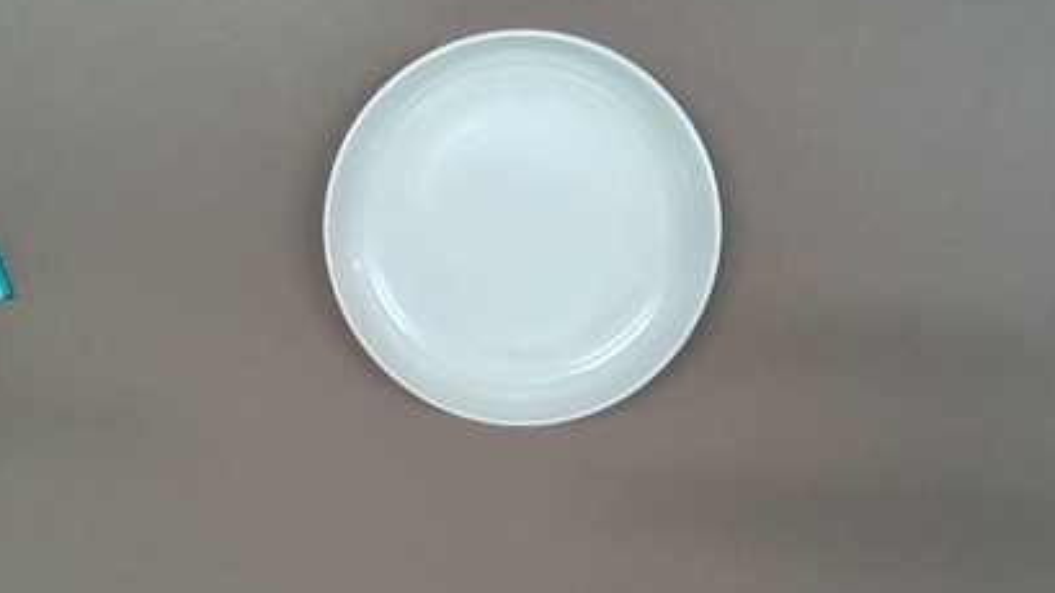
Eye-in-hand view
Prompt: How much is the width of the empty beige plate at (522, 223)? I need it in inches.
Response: roughly 7.9 inches

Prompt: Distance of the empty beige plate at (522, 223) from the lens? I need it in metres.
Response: roughly 0.519 metres

